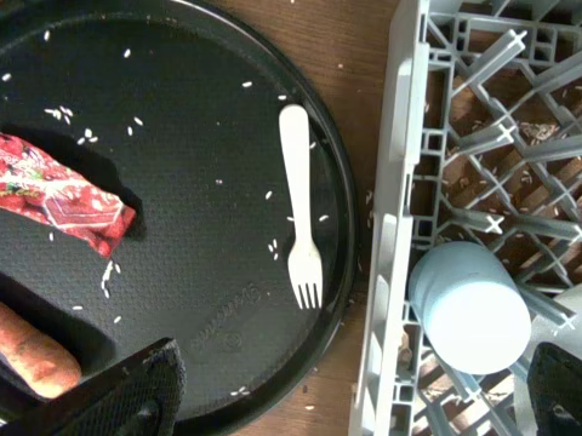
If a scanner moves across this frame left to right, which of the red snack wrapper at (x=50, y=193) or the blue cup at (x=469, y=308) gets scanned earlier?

the red snack wrapper

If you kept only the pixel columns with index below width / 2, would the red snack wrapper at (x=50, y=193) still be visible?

yes

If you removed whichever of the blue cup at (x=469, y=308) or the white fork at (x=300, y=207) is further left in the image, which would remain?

the blue cup

